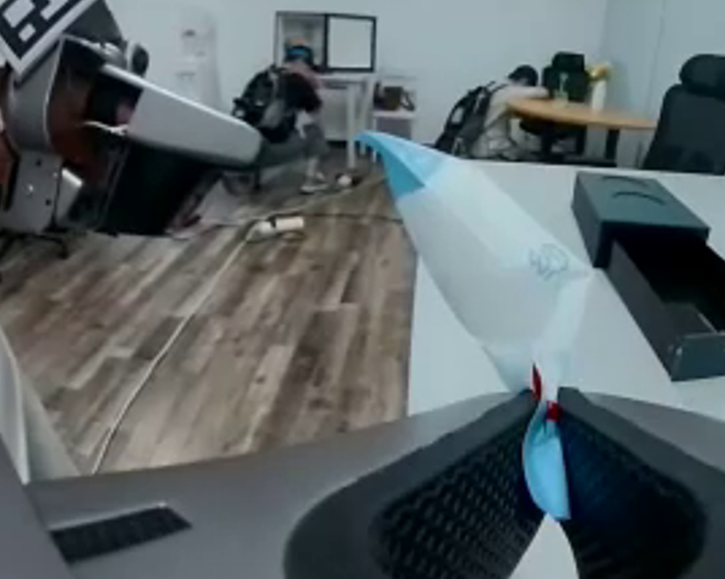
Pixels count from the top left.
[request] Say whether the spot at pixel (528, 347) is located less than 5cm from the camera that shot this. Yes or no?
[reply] no
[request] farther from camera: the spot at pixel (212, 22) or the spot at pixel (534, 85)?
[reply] the spot at pixel (212, 22)
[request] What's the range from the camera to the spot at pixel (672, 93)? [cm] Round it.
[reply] 121cm
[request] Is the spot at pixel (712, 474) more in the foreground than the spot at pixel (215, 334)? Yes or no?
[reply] yes
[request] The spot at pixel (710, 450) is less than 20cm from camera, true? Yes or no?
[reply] yes
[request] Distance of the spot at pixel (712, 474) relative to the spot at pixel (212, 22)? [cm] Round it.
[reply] 485cm
